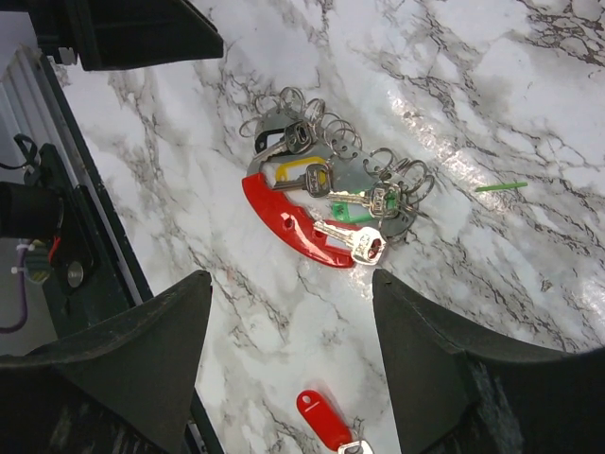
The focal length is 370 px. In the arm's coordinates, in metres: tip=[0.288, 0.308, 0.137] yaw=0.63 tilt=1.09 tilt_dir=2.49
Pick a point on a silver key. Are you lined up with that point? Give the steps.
Silver key: pixel (366, 243)
Going straight down, the gripper lands at: (381, 278)
Gap right in the image ≈ -0.008 m
Gap up in the image ≈ 0.024 m
Image right, in the arm's axes = (cos(yaw), sin(yaw)) = (cos(0.63), sin(0.63)) = (0.808, 0.589)
Image up, in the arm's axes = (-sin(yaw), cos(yaw)) = (-0.589, 0.808)
Move = gap right × image right + gap up × image up = -0.008 × (0.808, 0.589) + 0.024 × (-0.589, 0.808) = (-0.021, 0.015) m
New position = tip + move = (0.288, 0.308) + (-0.021, 0.015) = (0.267, 0.323) m
Length of the move = √((-0.021)² + 0.015²) = 0.026 m
Lined up (within 0.02 m)? 0.026 ≥ 0.02, so no
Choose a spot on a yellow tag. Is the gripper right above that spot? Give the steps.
Yellow tag: pixel (282, 170)
Going straight down, the gripper lands at: (381, 278)
Gap right in the image ≈ -0.075 m
Gap up in the image ≈ 0.086 m
Image right, in the arm's axes = (cos(yaw), sin(yaw)) = (cos(0.63), sin(0.63)) = (0.808, 0.589)
Image up, in the arm's axes = (-sin(yaw), cos(yaw)) = (-0.589, 0.808)
Move = gap right × image right + gap up × image up = -0.075 × (0.808, 0.589) + 0.086 × (-0.589, 0.808) = (-0.111, 0.025) m
New position = tip + move = (0.288, 0.308) + (-0.111, 0.025) = (0.177, 0.333) m
Length of the move = √((-0.111)² + 0.025²) = 0.114 m
Lined up (within 0.02 m)? 0.114 ≥ 0.02, so no
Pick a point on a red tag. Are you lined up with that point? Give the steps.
Red tag: pixel (314, 407)
Going straight down, the gripper lands at: (381, 278)
Gap right in the image ≈ -0.050 m
Gap up in the image ≈ -0.089 m
Image right, in the arm's axes = (cos(yaw), sin(yaw)) = (cos(0.63), sin(0.63)) = (0.808, 0.589)
Image up, in the arm's axes = (-sin(yaw), cos(yaw)) = (-0.589, 0.808)
Move = gap right × image right + gap up × image up = -0.050 × (0.808, 0.589) + (-0.089) × (-0.589, 0.808) = (0.012, -0.101) m
New position = tip + move = (0.288, 0.308) + (0.012, -0.101) = (0.300, 0.207) m
Length of the move = √(0.012² + (-0.101)²) = 0.102 m
Lined up (within 0.02 m)? 0.102 ≥ 0.02, so no
